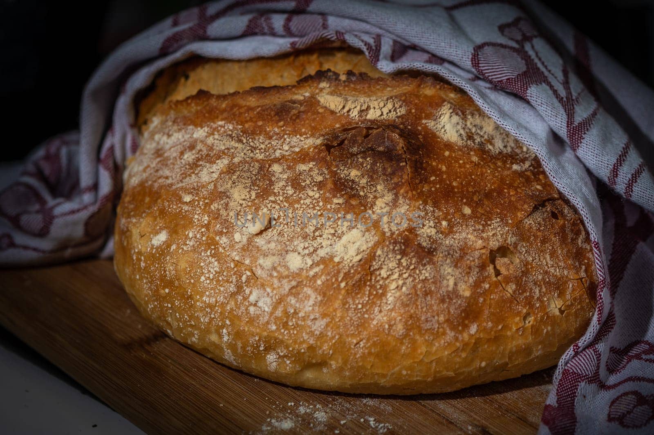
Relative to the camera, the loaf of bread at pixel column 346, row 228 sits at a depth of 408 millimeters.
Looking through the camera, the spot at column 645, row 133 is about 509 millimeters away.
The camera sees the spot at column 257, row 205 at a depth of 419 millimeters.
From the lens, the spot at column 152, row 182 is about 460 millimeters away.
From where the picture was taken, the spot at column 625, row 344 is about 435 millimeters away.
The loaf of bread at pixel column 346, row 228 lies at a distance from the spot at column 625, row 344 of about 159 millimeters.
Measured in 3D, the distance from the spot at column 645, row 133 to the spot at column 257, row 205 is 248 millimeters.
